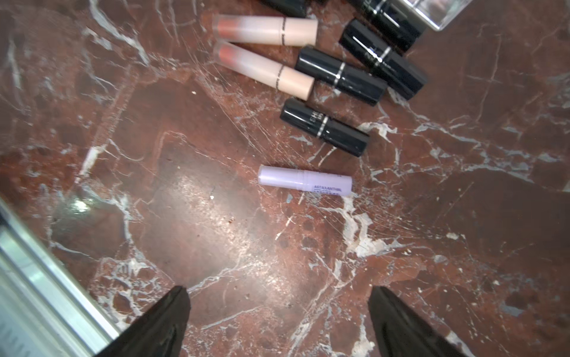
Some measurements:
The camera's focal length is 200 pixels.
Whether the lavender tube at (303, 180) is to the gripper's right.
yes
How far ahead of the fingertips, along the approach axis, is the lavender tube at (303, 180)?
9.4 cm in the pointing direction.
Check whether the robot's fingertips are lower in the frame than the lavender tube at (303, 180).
Yes.
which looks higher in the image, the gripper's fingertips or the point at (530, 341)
The gripper's fingertips are higher in the image.
